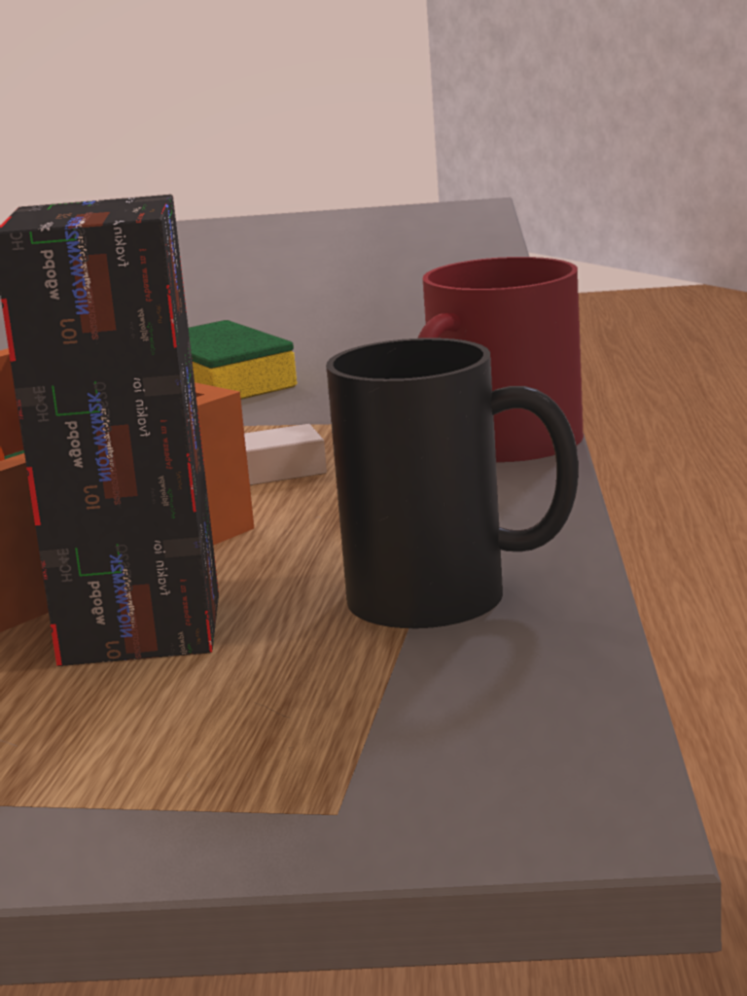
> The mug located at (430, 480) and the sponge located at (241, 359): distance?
16.4 inches
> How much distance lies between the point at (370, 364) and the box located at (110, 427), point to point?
5.2 inches
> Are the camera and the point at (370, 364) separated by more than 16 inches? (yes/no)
yes
